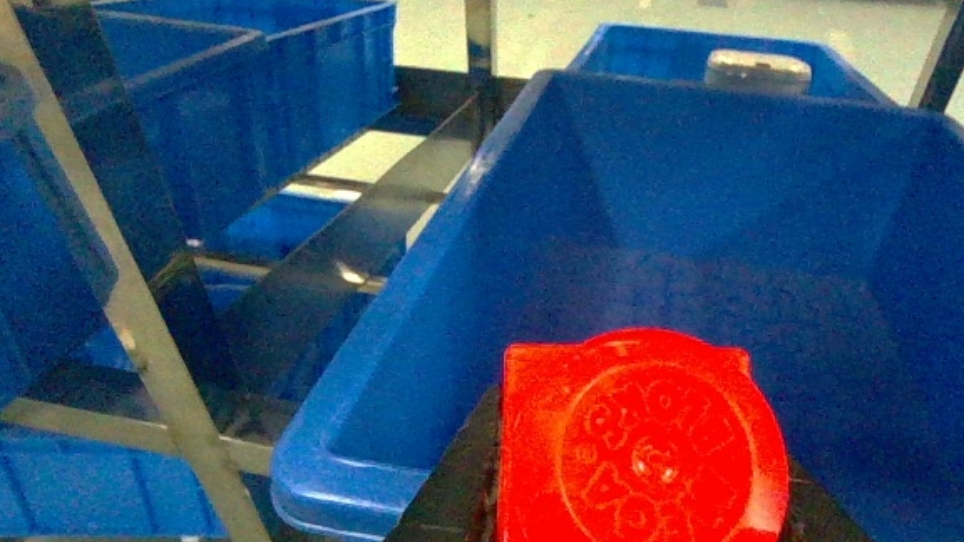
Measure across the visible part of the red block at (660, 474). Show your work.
True span ≈ 3.0 cm
Opposite edges: (499, 470), (789, 479)
Apparent span = √((789 − 499)² + (479 − 470)²) = 290 px
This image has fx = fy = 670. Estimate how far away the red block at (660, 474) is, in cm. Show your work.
Depth = focal length × true span ÷ apparent span = 670 × 3.0 ÷ 290 = 6.9 cm
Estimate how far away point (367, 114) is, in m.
1.001
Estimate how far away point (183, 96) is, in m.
0.558
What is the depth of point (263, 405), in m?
0.461
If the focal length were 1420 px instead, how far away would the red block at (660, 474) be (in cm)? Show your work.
Depth = focal length × true span ÷ apparent span = 1420 × 3.0 ÷ 290 = 14.7 cm
